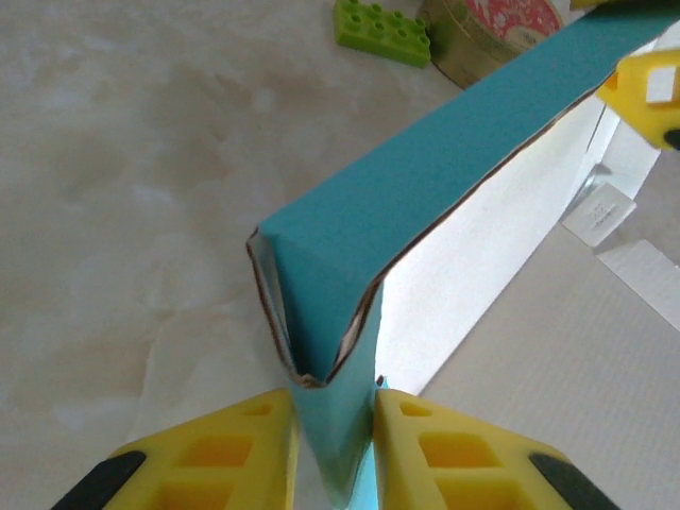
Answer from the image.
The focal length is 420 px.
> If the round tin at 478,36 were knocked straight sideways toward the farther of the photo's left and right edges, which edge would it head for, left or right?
Left.
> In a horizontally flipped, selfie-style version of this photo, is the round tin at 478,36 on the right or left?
Left.
